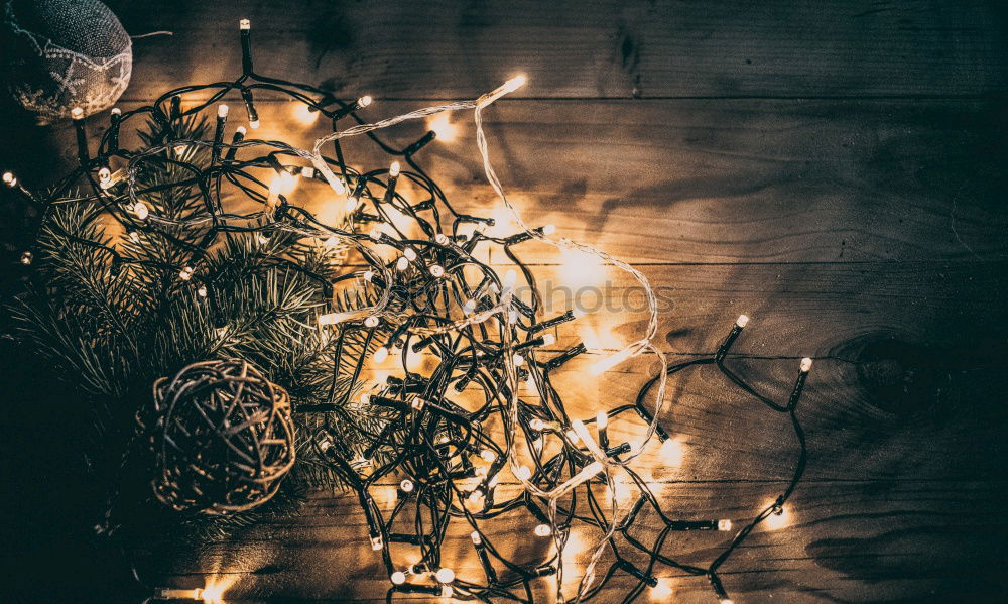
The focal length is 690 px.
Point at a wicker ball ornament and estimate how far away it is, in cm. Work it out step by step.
Location: (219, 438)
Endpoints: (207, 512), (233, 359)
Size in the image = sqrt((233 - 207)^2 + (512 - 359)^2) = 155 px
Real size ≈ 6.7 cm
Depth = focal length * real size / size in the image = 690 * 6.7 / 155 = 29.8 cm
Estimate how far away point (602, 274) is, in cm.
43.1
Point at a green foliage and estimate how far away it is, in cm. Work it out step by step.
Location: (185, 323)
Endpoints: (40, 235), (379, 429)
Size in the image = sqrt((379 - 40)^2 + (429 - 235)^2) = 391 px
Real size ≈ 19.7 cm
Depth = focal length * real size / size in the image = 690 * 19.7 / 391 = 34.8 cm
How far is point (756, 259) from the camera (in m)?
0.436
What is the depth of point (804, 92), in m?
0.442
